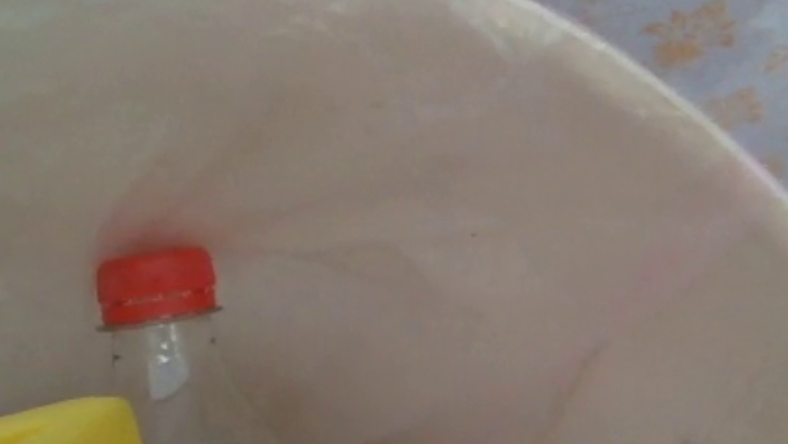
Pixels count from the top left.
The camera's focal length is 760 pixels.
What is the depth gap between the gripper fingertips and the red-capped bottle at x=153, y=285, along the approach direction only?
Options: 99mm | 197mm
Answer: 99mm
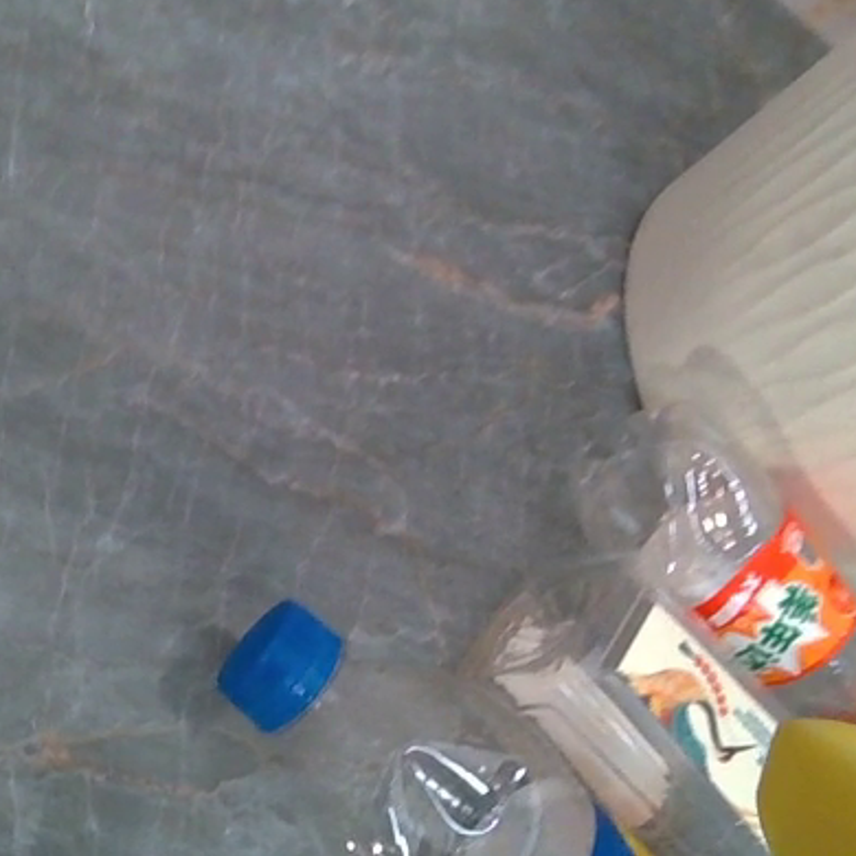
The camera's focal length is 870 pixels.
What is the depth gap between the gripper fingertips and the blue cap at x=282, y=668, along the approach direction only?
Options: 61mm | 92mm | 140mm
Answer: 92mm
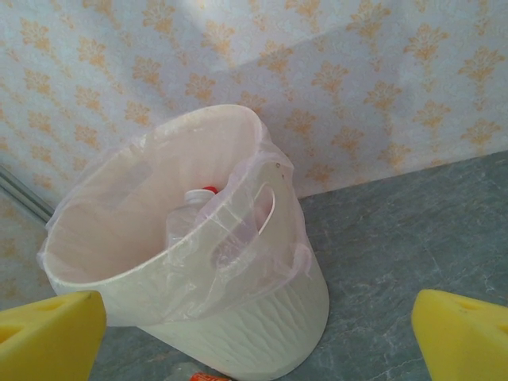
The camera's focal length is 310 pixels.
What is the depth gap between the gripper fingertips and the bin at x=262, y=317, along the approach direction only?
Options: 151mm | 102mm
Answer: 151mm
